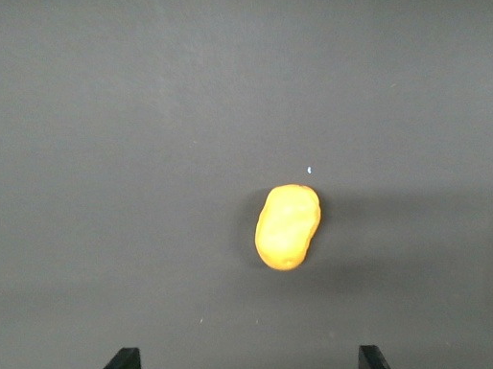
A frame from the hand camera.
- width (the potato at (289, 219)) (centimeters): 5.7
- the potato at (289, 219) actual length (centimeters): 8.8
